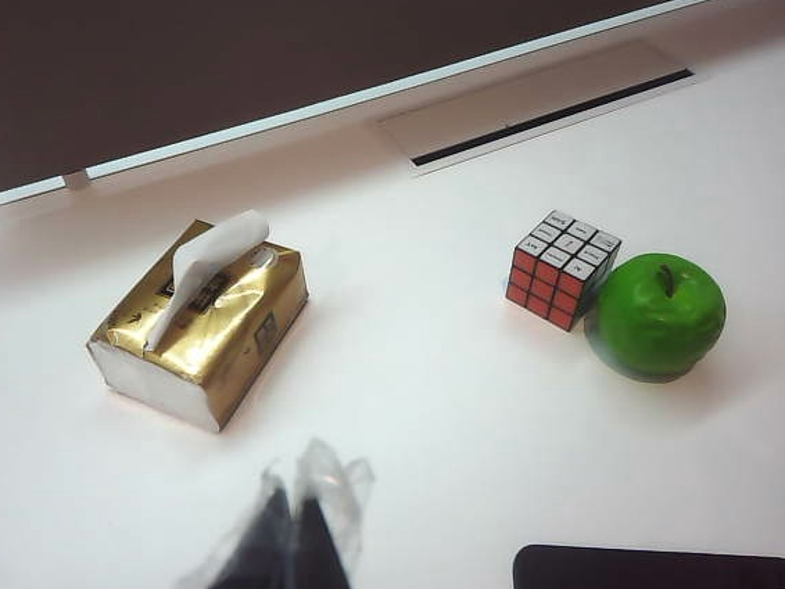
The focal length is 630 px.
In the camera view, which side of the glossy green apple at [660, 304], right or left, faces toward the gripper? Left
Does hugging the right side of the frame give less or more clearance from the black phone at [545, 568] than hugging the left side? Less
